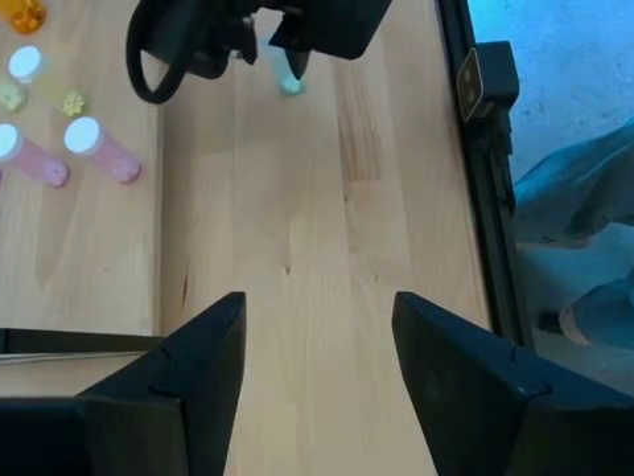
Find the gripper displacement, left-right and up-down in the camera view, that aligns it with the small bottle @ column 0, row 90. Round it. left 10 inches, then up 2 inches
Please give the horizontal and the vertical move that line up the jaws with the white cap @ column 3, row 143. Round it. left 8 inches, then up 1 inch
Estimate depth: the small bottle @ column 0, row 90. Round it. ~15 inches
